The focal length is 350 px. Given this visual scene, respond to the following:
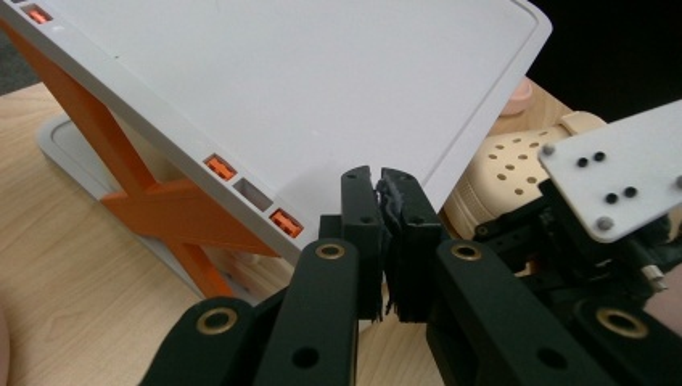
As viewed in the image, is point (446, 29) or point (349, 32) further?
point (446, 29)

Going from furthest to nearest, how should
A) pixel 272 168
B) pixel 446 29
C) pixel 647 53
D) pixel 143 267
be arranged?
1. pixel 647 53
2. pixel 143 267
3. pixel 446 29
4. pixel 272 168

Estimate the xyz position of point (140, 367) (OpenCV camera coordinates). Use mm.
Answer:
(-124, 108, 214)

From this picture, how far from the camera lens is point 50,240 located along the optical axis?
236 millimetres

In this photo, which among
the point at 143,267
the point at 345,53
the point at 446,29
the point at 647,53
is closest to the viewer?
the point at 345,53

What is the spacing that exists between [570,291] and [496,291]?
0.154 meters

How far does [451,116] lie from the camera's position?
15.3cm

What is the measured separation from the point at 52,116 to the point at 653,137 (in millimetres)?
396

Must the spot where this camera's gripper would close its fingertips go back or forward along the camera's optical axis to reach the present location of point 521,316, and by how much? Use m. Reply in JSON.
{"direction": "back", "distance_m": 0.057}

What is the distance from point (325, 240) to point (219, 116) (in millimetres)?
68

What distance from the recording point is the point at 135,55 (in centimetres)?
12.1

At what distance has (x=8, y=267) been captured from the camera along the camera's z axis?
22.1cm

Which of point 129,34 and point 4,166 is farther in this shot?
point 4,166

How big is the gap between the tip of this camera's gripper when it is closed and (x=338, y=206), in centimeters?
1.1

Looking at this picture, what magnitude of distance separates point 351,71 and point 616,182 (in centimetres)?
12.3

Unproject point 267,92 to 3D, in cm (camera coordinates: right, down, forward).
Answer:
(-2.7, -3.8, 13.0)

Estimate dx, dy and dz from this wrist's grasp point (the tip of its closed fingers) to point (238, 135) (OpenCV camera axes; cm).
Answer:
(-4.4, -2.1, 0.5)

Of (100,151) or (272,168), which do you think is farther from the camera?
(100,151)

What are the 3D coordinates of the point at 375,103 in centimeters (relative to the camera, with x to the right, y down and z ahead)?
(1.4, -3.7, 14.4)

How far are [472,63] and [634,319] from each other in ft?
0.503

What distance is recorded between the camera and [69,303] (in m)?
0.221

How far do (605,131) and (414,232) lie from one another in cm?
13.8

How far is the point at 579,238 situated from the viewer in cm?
16.5

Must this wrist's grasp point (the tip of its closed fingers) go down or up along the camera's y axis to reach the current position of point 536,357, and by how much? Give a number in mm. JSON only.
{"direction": "down", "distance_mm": 21}

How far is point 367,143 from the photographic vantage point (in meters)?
0.131

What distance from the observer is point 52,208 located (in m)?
0.247

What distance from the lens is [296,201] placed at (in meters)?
0.109
